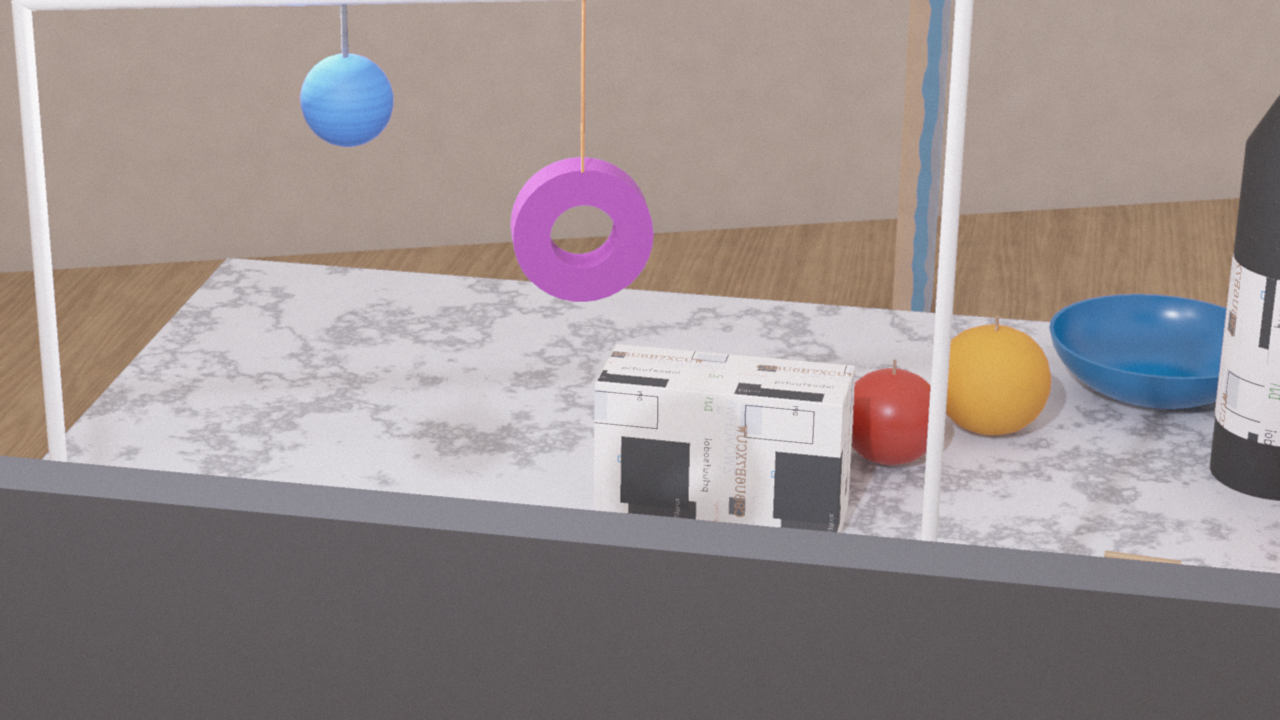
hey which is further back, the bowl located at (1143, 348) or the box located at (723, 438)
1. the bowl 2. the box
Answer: 1.
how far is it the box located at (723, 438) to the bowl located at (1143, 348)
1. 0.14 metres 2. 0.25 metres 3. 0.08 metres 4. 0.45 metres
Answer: 4.
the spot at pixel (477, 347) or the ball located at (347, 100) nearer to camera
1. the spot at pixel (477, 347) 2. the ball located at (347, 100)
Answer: 2.
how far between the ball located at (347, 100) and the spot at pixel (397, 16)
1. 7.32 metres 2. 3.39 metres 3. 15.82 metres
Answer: 2.
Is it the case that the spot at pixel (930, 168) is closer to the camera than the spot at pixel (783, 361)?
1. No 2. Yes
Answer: 1.
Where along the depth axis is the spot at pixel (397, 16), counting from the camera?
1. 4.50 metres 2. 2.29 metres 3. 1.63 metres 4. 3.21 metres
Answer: 1.
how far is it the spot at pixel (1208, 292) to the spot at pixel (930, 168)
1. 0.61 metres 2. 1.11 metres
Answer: 1.
